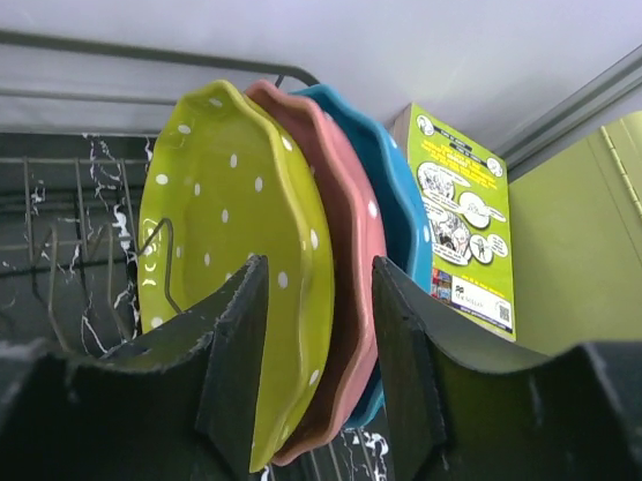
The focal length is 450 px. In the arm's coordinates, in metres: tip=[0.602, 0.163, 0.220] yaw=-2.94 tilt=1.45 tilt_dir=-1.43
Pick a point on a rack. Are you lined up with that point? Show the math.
Rack: at (20, 216)
Going straight down, the gripper lands at: (296, 288)
Offset right in the picture ≈ -0.131 m
Offset up in the picture ≈ 0.094 m
Picture right, in the arm's axes = (cos(yaw), sin(yaw)) = (cos(-2.94), sin(-2.94)) = (-0.980, -0.200)
Picture up, in the arm's axes = (-sin(yaw), cos(yaw)) = (0.200, -0.980)
Move = offset right * picture right + offset up * picture up = -0.131 * (-0.980, -0.200) + 0.094 * (0.200, -0.980) = (0.147, -0.066) m
Target = tip + move = (0.602, 0.163) + (0.147, -0.066) = (0.749, 0.097) m
Length of the move = sqrt(0.147^2 + (-0.066)^2) = 0.161 m
Lined up (within 0.02 m)? 0.161 >= 0.02, so no
